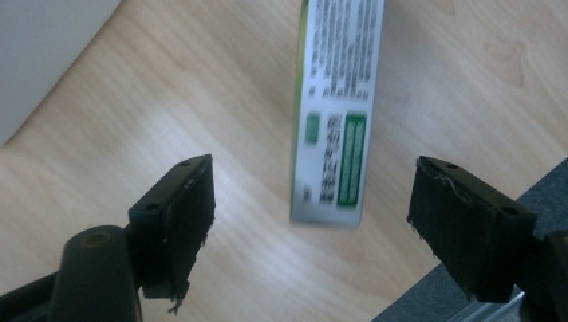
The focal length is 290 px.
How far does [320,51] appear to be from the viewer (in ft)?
0.342

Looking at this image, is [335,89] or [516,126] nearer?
[335,89]

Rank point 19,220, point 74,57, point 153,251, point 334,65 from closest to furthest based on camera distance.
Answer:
point 153,251, point 334,65, point 74,57, point 19,220

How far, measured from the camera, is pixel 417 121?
0.653 ft

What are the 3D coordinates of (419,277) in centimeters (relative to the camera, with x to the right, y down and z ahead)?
(10.2, 8.7, 21.6)

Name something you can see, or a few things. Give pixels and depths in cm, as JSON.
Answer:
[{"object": "bin", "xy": [40, 54], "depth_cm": 16.2}, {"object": "box", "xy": [339, 106], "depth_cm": 10.7}]

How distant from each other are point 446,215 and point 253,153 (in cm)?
13.8

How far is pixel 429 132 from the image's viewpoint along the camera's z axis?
200mm

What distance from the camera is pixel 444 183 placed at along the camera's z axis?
8.4 cm

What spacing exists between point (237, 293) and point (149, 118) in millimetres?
141

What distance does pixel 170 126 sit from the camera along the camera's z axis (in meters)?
0.199

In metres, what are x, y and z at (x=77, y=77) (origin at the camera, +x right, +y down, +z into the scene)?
(-0.139, -0.056, 0.194)

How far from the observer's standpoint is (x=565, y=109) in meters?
0.198

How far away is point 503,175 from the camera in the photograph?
0.205m

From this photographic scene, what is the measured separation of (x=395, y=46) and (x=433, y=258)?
154mm

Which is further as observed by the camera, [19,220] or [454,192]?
[19,220]

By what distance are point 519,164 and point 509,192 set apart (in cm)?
2.1

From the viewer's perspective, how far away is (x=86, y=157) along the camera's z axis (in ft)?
0.664
